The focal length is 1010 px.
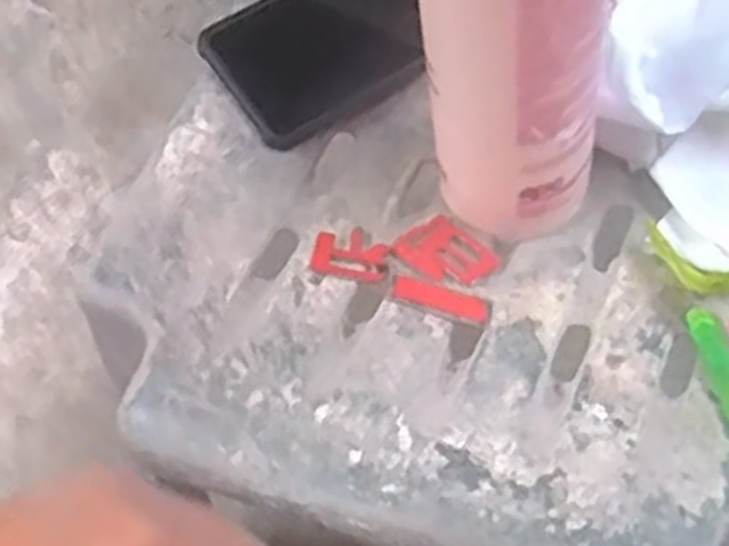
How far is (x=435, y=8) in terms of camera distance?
410 mm

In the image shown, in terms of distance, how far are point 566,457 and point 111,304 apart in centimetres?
22.5

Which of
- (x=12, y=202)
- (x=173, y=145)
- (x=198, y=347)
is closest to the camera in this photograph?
(x=198, y=347)

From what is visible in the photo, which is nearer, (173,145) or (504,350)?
(504,350)

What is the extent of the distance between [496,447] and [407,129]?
19.7 cm

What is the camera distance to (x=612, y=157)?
53.8 centimetres

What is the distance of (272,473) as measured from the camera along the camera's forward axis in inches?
17.45

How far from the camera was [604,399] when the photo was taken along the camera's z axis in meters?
0.451

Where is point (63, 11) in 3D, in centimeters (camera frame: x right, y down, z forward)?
(-34.0, -29.6, 115.9)

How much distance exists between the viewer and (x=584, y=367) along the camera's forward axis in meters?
0.464

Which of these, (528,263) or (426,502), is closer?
(426,502)

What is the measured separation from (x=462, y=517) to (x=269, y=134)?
0.235 meters

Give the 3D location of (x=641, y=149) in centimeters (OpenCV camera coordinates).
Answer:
(14.2, -6.3, 51.1)

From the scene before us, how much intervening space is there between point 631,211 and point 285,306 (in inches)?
7.29

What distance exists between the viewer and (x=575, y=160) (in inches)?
18.69

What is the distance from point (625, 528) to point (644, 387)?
0.234 ft

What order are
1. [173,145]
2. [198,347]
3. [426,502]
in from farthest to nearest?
[173,145]
[198,347]
[426,502]

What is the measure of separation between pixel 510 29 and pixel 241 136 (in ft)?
0.656

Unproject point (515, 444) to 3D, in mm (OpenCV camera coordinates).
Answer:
(66, 75, 440)

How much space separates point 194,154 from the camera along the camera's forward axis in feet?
1.748

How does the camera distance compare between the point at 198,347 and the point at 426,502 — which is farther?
the point at 198,347

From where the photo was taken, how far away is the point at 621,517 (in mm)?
411

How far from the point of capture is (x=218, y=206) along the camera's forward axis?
523 millimetres
